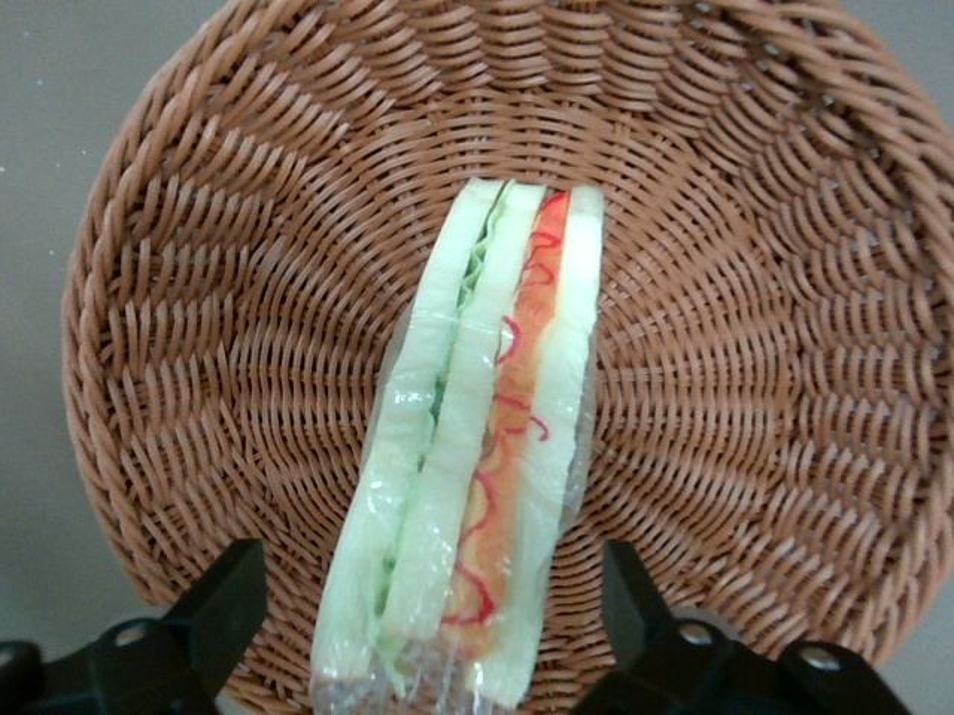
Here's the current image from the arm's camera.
I want to know how far the sandwich at [477, 447] is from the camera. -> The depth is 13.7 cm.
Is the sandwich at [477, 447] left or right of the gripper, and by how much? -> Looks like 1.1 cm to the right.
